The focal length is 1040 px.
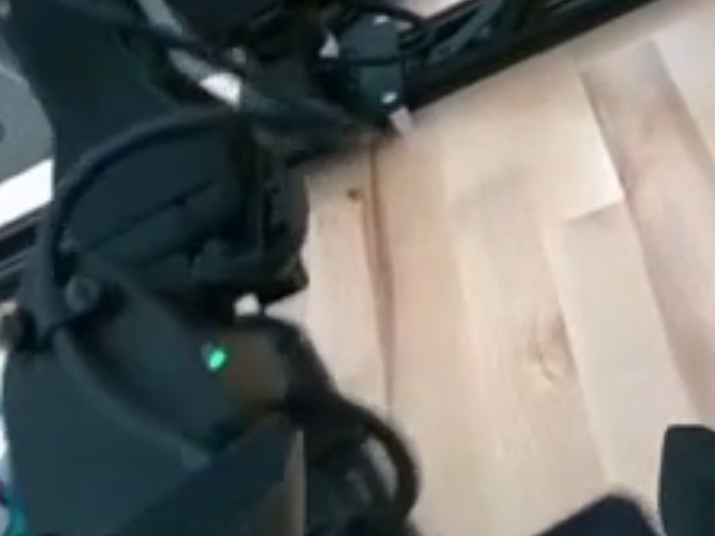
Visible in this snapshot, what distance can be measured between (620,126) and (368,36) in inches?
8.21

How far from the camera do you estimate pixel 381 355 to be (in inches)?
20.81

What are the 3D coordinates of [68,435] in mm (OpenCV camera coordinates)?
(-75, 44, 272)

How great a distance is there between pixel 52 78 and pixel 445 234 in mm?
286

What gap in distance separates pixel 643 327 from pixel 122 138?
0.252 m

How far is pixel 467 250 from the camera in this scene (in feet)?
1.818

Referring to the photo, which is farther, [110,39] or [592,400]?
[592,400]

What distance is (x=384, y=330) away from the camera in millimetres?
540

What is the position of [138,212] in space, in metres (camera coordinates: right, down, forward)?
(-0.064, -0.016, 0.307)

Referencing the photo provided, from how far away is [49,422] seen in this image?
27.5 centimetres

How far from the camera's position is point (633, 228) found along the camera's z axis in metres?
0.504

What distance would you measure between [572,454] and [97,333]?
0.224m

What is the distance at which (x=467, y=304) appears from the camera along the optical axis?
0.523 meters

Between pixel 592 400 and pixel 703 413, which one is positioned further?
pixel 592 400

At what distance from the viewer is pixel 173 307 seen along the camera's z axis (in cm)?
28.5

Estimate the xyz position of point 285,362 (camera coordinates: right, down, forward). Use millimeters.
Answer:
(-20, 27, 301)

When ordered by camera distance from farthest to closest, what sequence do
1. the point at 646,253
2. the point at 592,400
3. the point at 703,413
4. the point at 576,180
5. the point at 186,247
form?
the point at 576,180 → the point at 646,253 → the point at 592,400 → the point at 703,413 → the point at 186,247

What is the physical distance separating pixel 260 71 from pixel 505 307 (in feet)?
0.820

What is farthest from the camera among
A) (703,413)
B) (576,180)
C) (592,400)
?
(576,180)

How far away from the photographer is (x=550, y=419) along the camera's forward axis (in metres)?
0.445

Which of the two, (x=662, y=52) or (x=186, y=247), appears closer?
(x=186, y=247)

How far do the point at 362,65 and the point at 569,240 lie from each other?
8.94 inches

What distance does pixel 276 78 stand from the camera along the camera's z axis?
2.182 ft
